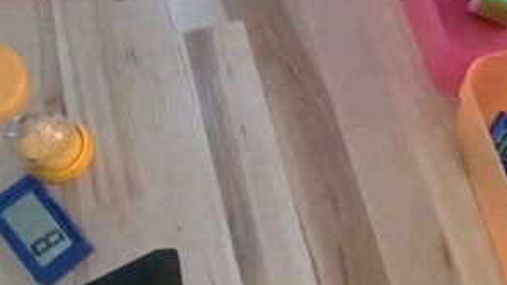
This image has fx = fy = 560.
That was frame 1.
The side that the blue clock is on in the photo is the left.
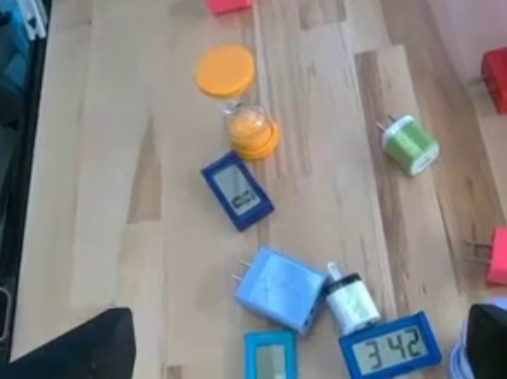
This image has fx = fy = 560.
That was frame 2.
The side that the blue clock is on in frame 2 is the right.
